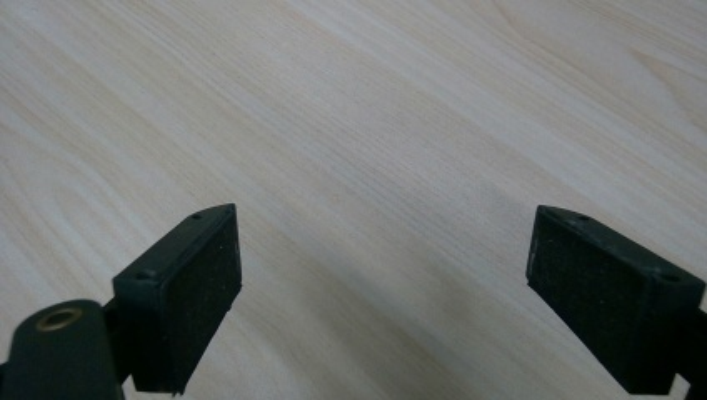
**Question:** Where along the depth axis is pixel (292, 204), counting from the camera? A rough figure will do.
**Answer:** ~14 centimetres

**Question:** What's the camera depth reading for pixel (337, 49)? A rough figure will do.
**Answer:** ~16 centimetres

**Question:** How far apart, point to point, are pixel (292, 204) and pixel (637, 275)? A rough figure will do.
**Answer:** ~11 centimetres

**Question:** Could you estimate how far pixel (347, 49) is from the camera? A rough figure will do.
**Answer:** ~16 centimetres

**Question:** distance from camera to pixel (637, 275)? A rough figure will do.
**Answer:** ~6 centimetres

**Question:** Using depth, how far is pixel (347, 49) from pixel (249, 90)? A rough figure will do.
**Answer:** ~5 centimetres

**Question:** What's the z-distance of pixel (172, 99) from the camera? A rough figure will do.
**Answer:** ~15 centimetres

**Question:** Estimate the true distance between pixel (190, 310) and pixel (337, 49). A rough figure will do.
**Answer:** ~13 centimetres

